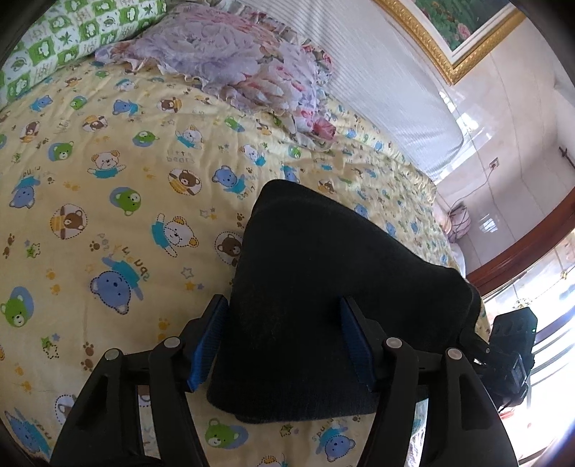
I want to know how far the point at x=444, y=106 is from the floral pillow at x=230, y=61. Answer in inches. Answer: 30.7 inches
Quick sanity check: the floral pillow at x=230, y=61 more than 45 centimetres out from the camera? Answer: no
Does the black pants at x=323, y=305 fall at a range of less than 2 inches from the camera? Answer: no
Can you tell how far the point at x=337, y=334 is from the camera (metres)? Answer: 0.109 metres
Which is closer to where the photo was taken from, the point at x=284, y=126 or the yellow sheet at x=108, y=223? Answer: the yellow sheet at x=108, y=223
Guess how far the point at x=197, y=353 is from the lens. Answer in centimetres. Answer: 6.9 centimetres
